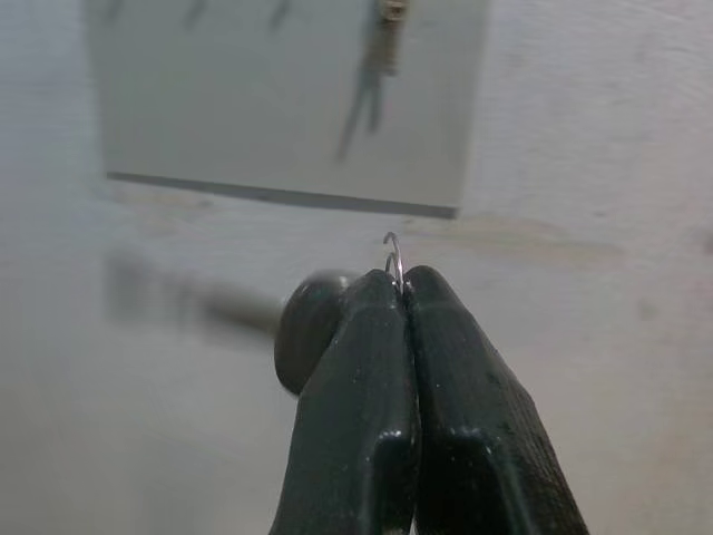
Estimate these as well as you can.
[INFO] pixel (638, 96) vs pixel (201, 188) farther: Pixel (201, 188).
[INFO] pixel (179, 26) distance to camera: 0.325 m.
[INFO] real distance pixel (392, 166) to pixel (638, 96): 0.167 m.
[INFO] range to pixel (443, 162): 0.327 m.
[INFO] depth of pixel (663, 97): 0.294 m.
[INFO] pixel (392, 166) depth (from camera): 0.334 m.
